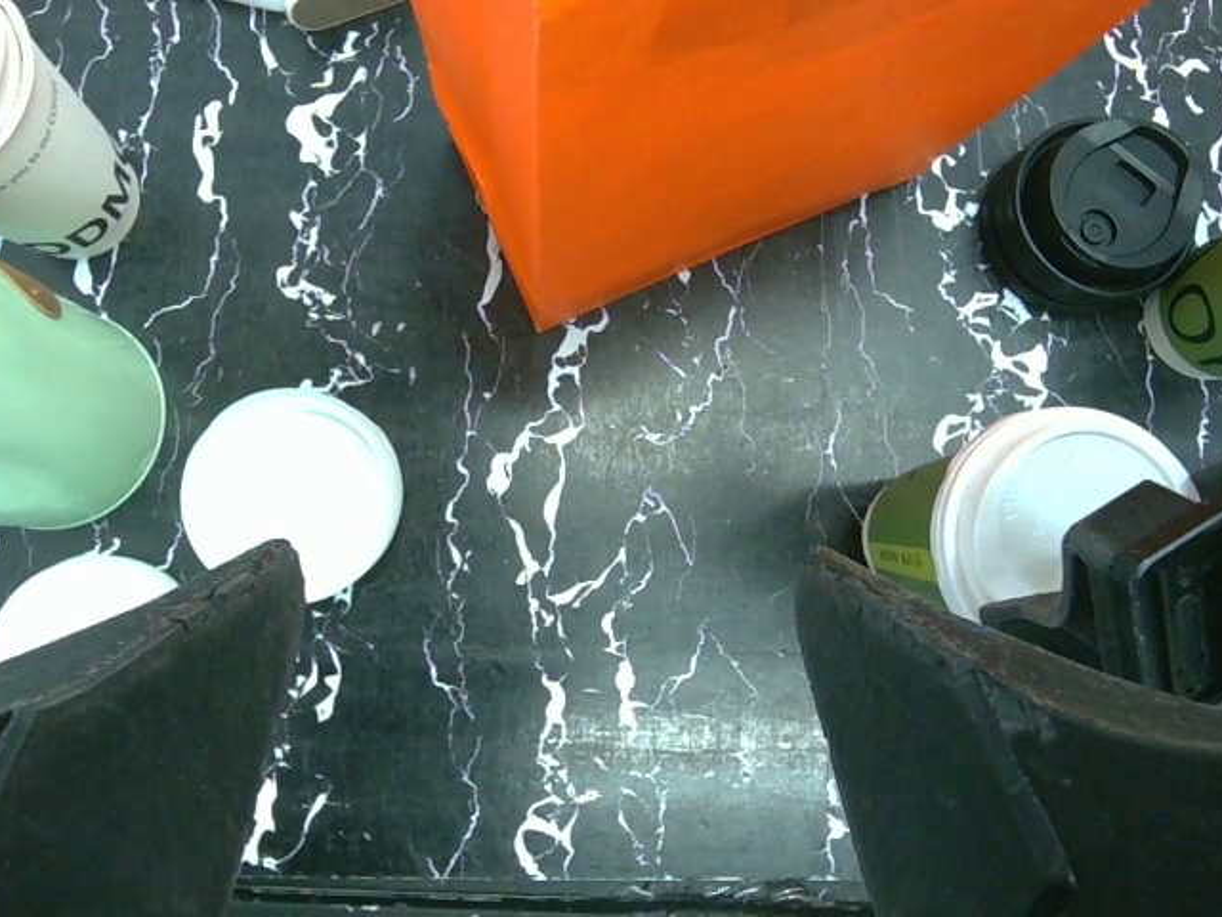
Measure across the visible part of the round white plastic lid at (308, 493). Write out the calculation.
Real size ≈ 9.2 cm
Edge pixels: (189, 453), (395, 523)
Size in pixels = √((395 − 189)² + (523 − 453)²) = 218 px
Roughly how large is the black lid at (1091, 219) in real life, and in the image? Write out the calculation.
Real size ≈ 8.5 cm
Edge pixels: (1091, 121), (1091, 310)
Size in pixels = 310 − 121 = 189 px
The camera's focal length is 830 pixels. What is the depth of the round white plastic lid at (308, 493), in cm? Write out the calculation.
Depth = focal length × real size ÷ size in pixels = 830 × 9.2 ÷ 218 = 35.0 cm
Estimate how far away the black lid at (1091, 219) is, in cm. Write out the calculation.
Depth = focal length × real size ÷ size in pixels = 830 × 8.5 ÷ 189 = 37.3 cm
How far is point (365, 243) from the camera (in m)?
0.40
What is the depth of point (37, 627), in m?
0.35
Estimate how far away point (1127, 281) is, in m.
0.37
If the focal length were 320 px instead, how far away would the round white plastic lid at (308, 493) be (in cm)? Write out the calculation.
Depth = focal length × real size ÷ size in pixels = 320 × 9.2 ÷ 218 = 13.5 cm
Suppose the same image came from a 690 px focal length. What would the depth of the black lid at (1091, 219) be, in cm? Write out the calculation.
Depth = focal length × real size ÷ size in pixels = 690 × 8.5 ÷ 189 = 31.0 cm
